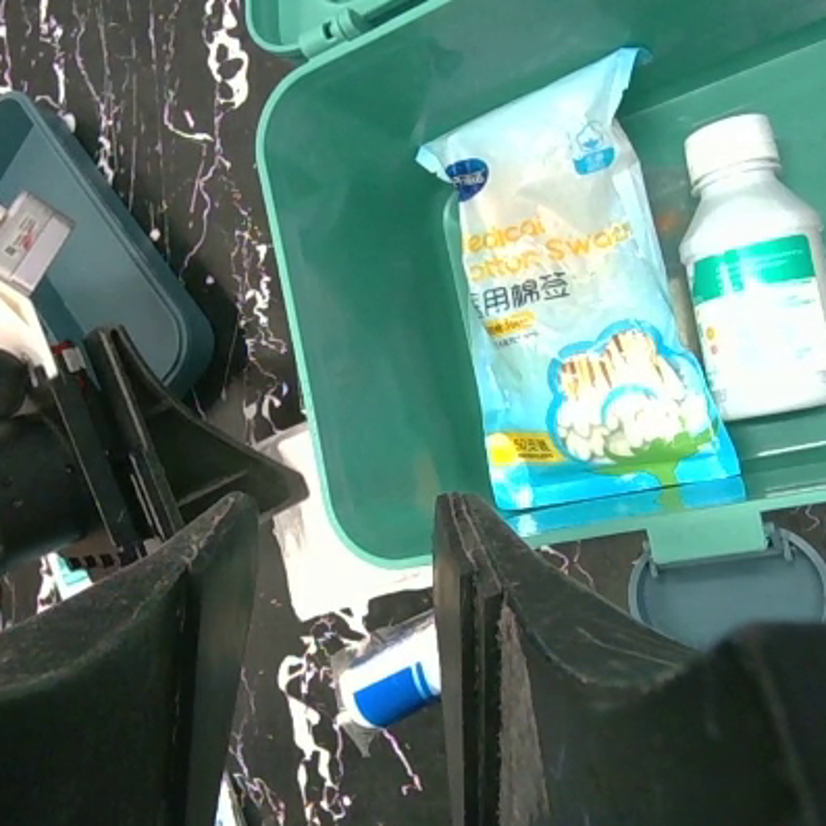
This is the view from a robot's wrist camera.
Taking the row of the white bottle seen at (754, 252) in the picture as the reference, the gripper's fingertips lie below it.
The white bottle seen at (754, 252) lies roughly 0.182 meters from the fingertips.
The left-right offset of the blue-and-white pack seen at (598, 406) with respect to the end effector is 0.085 meters right.
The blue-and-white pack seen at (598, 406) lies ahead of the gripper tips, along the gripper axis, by 0.105 meters.
